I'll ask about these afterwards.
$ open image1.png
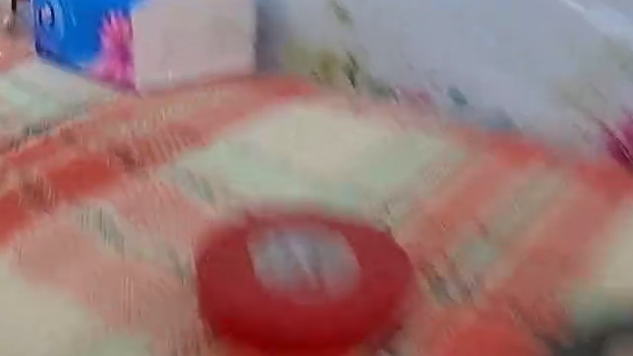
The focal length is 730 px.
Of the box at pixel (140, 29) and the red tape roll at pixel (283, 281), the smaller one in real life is the red tape roll.
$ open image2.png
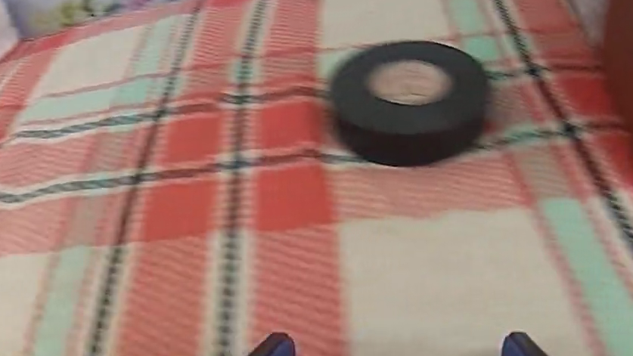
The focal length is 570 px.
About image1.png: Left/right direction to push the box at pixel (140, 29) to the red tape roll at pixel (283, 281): right.
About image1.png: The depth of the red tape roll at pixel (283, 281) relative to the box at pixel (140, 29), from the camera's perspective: closer.
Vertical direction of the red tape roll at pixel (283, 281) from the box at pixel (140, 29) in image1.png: down
